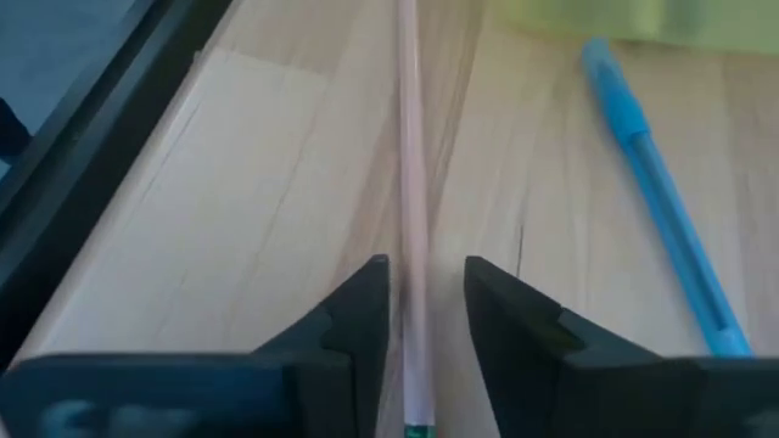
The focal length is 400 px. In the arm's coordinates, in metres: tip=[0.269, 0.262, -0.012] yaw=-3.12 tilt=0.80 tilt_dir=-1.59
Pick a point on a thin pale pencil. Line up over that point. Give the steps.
Thin pale pencil: at (409, 183)
Where the gripper would land: (426, 285)
Offset right in the image: about -0.004 m
Offset up in the image: about 0.030 m
Image right, in the arm's axes = (cos(yaw), sin(yaw)) = (cos(-3.12), sin(-3.12)) = (-1.000, -0.022)
Image up, in the arm's axes = (-sin(yaw), cos(yaw)) = (0.022, -1.000)
Move = offset right * image right + offset up * image up = -0.004 * (-1.000, -0.022) + 0.030 * (0.022, -1.000) = (0.005, -0.030) m
Target = tip + move = (0.269, 0.262) + (0.005, -0.030) = (0.274, 0.232) m
Length of the move = sqrt(0.005^2 + (-0.030)^2) = 0.030 m
Already lined up (within 0.02 m)? 0.030 >= 0.02, so no
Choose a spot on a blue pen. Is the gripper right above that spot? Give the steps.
Blue pen: at (657, 183)
Where the gripper would land: (426, 285)
Offset right in the image: about 0.072 m
Offset up in the image: about 0.031 m
Image right, in the arm's axes = (cos(yaw), sin(yaw)) = (cos(-3.12), sin(-3.12)) = (-1.000, -0.022)
Image up, in the arm's axes = (-sin(yaw), cos(yaw)) = (0.022, -1.000)
Move = offset right * image right + offset up * image up = 0.072 * (-1.000, -0.022) + 0.031 * (0.022, -1.000) = (-0.071, -0.033) m
Target = tip + move = (0.269, 0.262) + (-0.071, -0.033) = (0.198, 0.229) m
Length of the move = sqrt((-0.071)^2 + (-0.033)^2) = 0.078 m
Lined up (within 0.02 m)? 0.078 >= 0.02, so no
